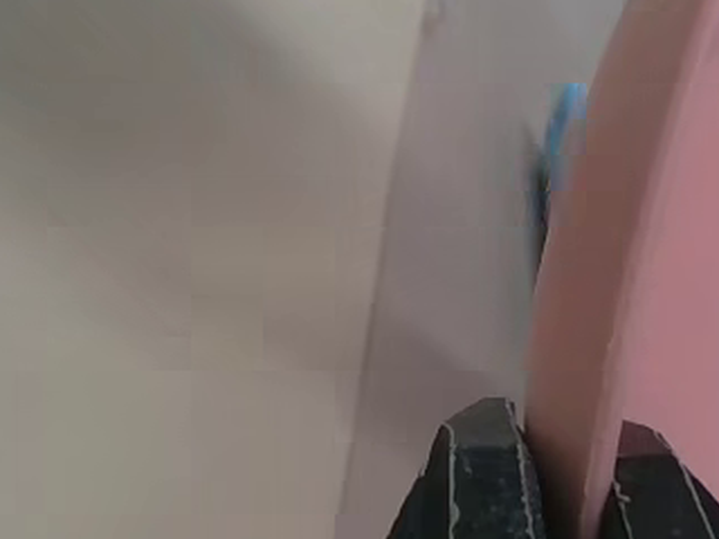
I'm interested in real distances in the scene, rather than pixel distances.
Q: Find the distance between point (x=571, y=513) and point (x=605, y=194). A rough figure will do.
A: 3 centimeters
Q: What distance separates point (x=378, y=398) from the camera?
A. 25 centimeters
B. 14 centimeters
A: A
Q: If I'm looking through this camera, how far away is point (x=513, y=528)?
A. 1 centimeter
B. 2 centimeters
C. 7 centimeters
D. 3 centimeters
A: C
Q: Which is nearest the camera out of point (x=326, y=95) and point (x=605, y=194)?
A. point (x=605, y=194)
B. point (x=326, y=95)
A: A
